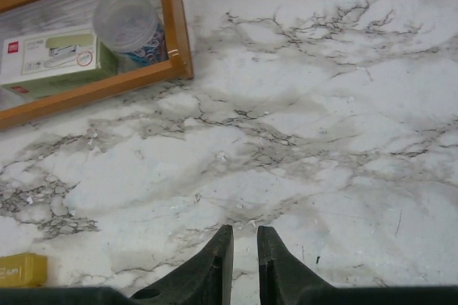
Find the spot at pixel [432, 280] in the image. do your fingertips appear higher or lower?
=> higher
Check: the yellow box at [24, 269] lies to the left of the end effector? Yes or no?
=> yes
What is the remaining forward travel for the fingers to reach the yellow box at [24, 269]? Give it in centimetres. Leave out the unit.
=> 4.8
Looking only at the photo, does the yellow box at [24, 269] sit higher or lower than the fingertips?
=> lower
